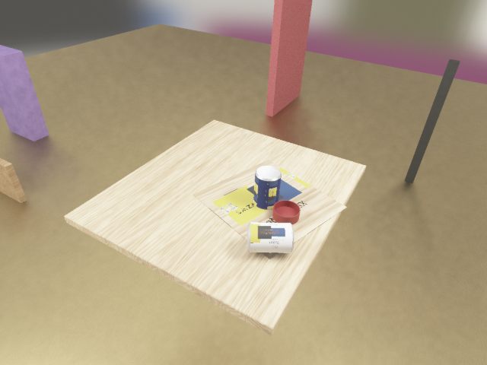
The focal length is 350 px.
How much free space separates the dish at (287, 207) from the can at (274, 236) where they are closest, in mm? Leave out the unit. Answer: 50
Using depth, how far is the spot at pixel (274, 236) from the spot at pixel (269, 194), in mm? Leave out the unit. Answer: 171
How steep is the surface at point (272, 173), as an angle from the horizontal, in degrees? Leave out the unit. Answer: 0
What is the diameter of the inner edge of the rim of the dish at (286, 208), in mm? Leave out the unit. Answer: 71
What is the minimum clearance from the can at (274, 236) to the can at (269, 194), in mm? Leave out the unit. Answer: 109
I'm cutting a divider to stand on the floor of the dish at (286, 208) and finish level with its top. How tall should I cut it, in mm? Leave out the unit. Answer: 22
